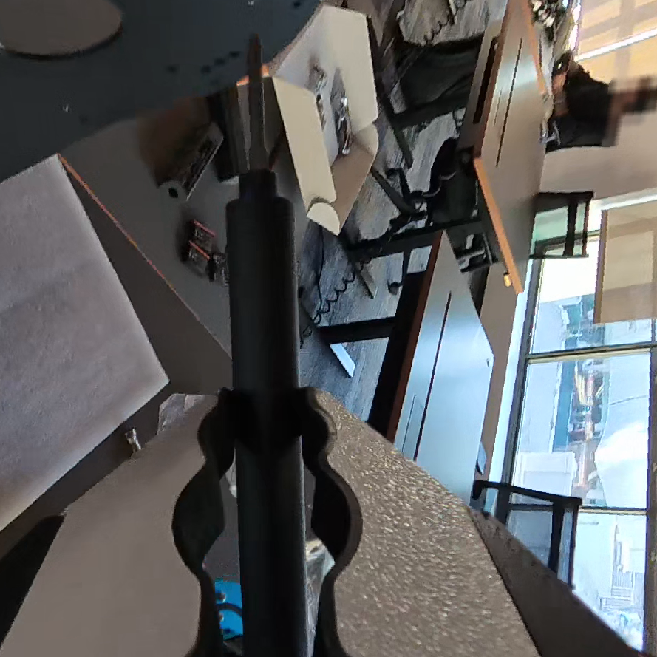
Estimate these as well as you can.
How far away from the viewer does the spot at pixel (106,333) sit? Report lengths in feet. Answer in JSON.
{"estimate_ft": 1.4}

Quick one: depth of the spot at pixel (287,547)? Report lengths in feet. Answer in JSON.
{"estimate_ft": 0.4}

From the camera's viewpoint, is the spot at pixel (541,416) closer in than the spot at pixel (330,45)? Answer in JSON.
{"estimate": false}

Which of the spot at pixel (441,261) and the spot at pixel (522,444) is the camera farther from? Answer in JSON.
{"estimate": "spot at pixel (522,444)"}

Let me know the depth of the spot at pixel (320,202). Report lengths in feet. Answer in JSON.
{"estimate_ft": 4.4}

